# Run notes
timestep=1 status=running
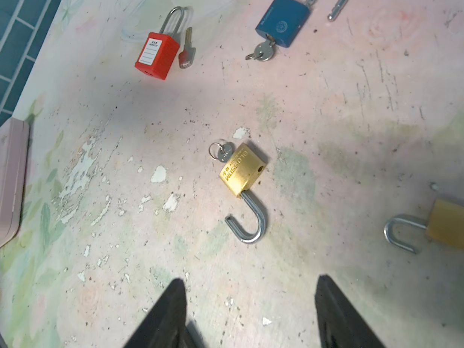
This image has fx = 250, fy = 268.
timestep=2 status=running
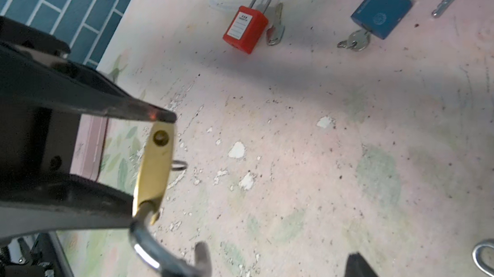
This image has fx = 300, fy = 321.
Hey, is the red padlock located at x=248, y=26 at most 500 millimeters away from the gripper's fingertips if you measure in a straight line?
yes

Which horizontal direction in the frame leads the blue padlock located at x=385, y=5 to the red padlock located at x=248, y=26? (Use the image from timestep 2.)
left

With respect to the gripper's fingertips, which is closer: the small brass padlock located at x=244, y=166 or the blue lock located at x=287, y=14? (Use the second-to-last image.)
the small brass padlock

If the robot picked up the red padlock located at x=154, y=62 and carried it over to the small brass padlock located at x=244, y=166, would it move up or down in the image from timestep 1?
down

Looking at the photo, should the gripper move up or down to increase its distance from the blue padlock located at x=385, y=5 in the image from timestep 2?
down

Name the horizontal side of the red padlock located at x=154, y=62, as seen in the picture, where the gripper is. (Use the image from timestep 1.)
right

